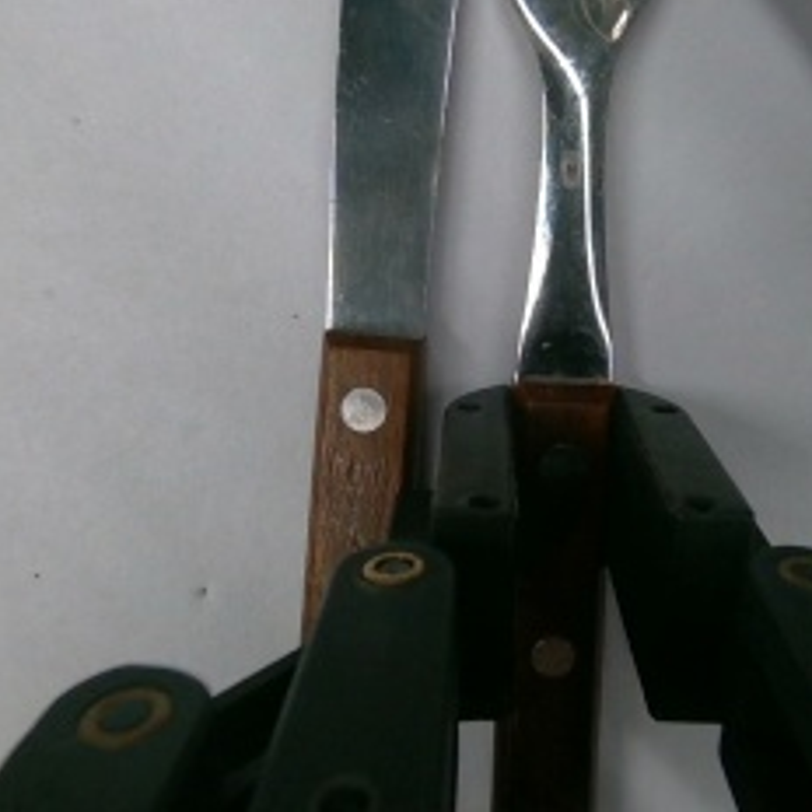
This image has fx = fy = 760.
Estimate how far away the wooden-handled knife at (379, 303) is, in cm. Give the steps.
True span ≈ 1.2 cm
Edges: (329, 299), (423, 308)
Apparent span = √((423 − 329)² + (308 − 299)²) = 94 px
Distance from the camera = focal length × true span / apparent span = 760 × 1.2 / 94 = 9.7 cm
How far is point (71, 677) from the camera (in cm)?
11.5
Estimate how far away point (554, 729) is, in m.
0.09
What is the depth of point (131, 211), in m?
0.10
